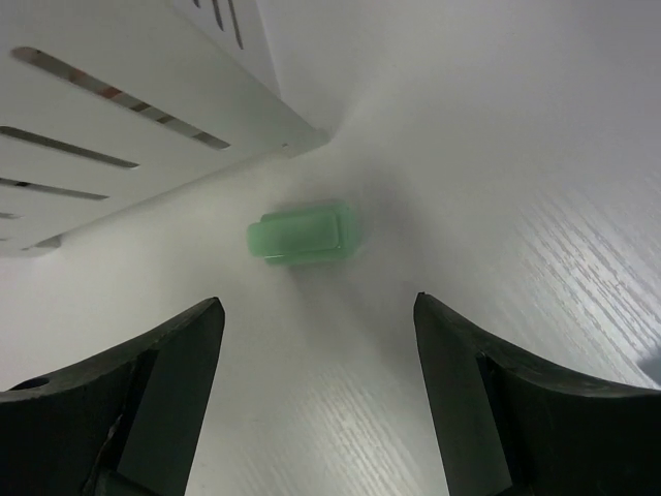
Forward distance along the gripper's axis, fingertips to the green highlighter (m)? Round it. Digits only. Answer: 0.03
